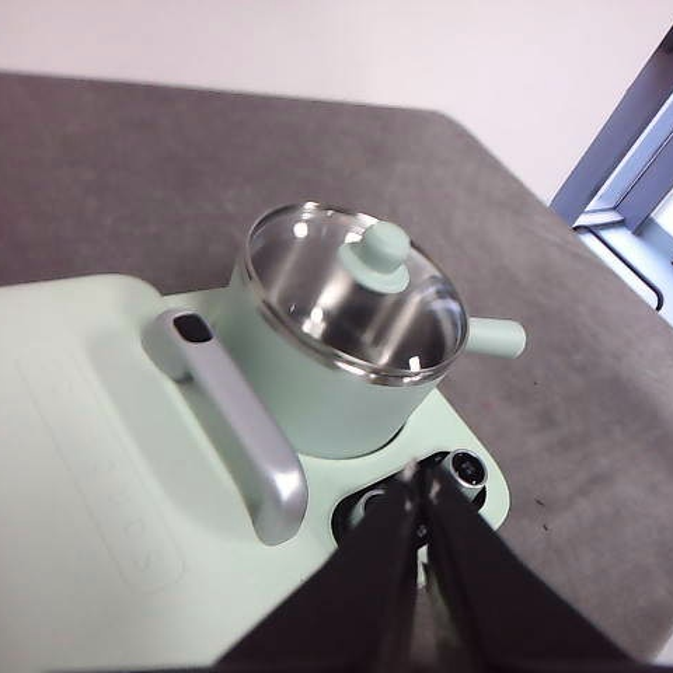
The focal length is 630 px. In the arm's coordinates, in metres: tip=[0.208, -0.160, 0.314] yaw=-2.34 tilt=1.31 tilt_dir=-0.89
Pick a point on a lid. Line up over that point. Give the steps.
Lid: pixel (356, 288)
Spot straight below the gripper: below the picture
Gap right in the picture ≈ 0.009 m
Gap up in the picture ≈ 0.251 m
Picture right, in the arm's axes = (cos(yaw), sin(yaw)) = (cos(-2.34), sin(-2.34)) = (-0.696, -0.718)
Picture up, in the arm's axes = (-sin(yaw), cos(yaw)) = (0.718, -0.696)
Move = gap right × picture right + gap up × picture up = 0.009 × (-0.696, -0.718) + 0.251 × (0.718, -0.696) = (0.174, -0.181) m
Target = tip + move = (0.208, -0.160) + (0.174, -0.181) = (0.382, -0.341) m
Distance to move = √(0.174² + (-0.181)²) = 0.251 m
Already lined up (within 0.02 m)? 0.251 ≥ 0.02, so no
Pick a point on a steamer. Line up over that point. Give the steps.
Steamer: pixel (330, 400)
Spot straight below the gripper: below the picture
Gap right in the picture ≈ 0.014 m
Gap up in the picture ≈ 0.198 m
Picture right, in the arm's axes = (cos(yaw), sin(yaw)) = (cos(-2.34), sin(-2.34)) = (-0.696, -0.718)
Picture up, in the arm's axes = (-sin(yaw), cos(yaw)) = (0.718, -0.696)
Move = gap right × picture right + gap up × picture up = 0.014 × (-0.696, -0.718) + 0.198 × (0.718, -0.696) = (0.132, -0.148) m
Target = tip + move = (0.208, -0.160) + (0.132, -0.148) = (0.340, -0.308) m
Distance to move = √(0.132² + (-0.148)²) = 0.198 m
Already lined up (within 0.02 m)? 0.198 ≥ 0.02, so no
